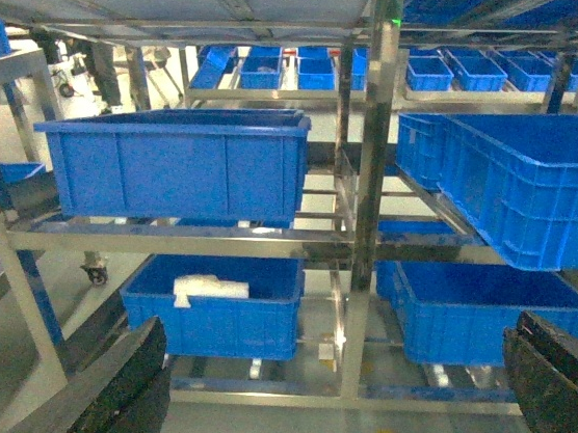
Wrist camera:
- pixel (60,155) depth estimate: 30.4 in
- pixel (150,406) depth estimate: 3.5 in
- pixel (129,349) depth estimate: 3.5 in
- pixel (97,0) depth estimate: 25.9 in
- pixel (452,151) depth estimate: 34.5 in
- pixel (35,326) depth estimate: 34.7 in
